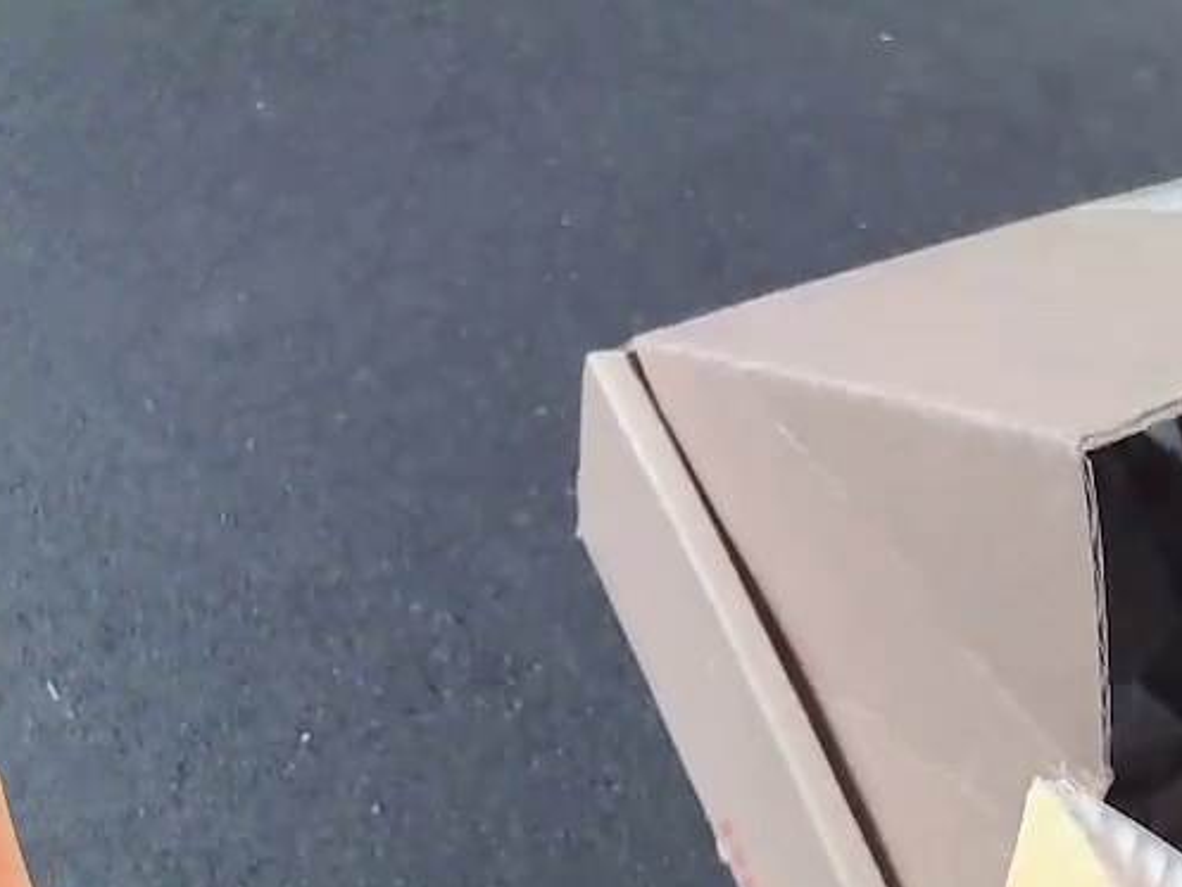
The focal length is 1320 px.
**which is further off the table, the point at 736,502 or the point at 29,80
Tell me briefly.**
It's the point at 736,502.

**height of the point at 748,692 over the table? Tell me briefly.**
It's 82mm up.

